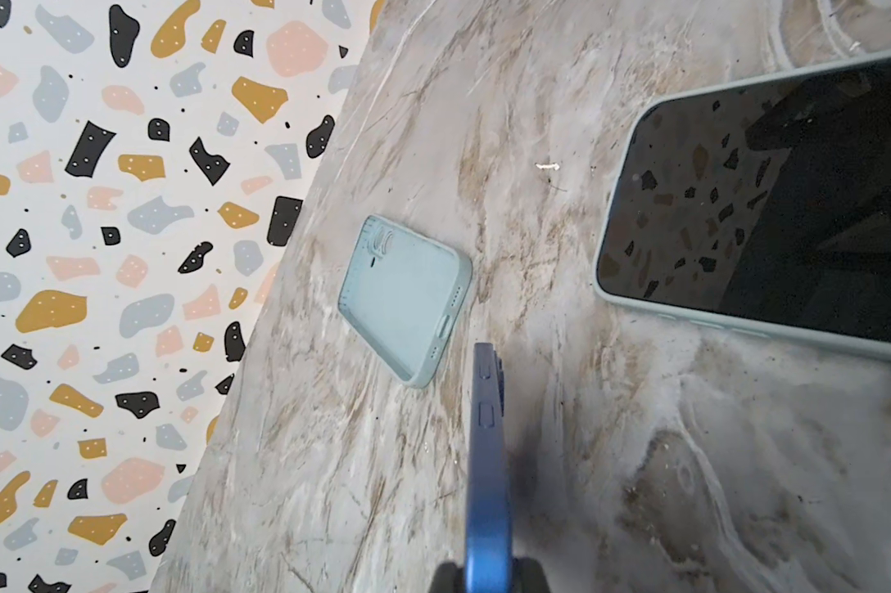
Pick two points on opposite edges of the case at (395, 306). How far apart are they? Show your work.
Physical size ≈ 7.4 cm
Opposite edges: (377, 353), (423, 236)
Apparent size = √((423 − 377)² + (353 − 236)²) = 126 px
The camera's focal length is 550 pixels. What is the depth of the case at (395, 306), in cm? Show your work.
Depth = focal length × physical size / apparent size = 550 × 7.4 / 126 = 32.3 cm
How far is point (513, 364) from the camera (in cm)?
24.5
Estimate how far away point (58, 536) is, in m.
0.624
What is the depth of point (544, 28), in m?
0.306
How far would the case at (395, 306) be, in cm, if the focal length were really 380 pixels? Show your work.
Depth = focal length × physical size / apparent size = 380 × 7.4 / 126 = 22.3 cm
